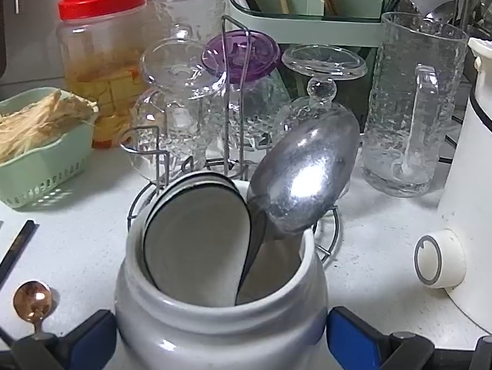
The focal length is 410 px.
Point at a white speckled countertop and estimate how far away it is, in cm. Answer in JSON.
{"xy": [80, 256], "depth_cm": 30.8}
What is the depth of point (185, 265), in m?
0.14
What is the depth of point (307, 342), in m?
0.12
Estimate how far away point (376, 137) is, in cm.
34.3
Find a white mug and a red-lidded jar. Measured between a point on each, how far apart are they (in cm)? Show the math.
White mug: at (219, 317), depth ≈ 11.2 cm
Red-lidded jar: at (102, 56), depth ≈ 38.1 cm
Gap across the image ≈ 22.5 cm
Depth gap = 38.1 - 11.2 = 26.9 cm
Total distance = sqrt(gap across the image^2 + depth gap^2) = sqrt(22.5^2 + 26.9^2) = 35.1 cm
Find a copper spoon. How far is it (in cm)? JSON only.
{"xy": [33, 298], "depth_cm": 27.0}
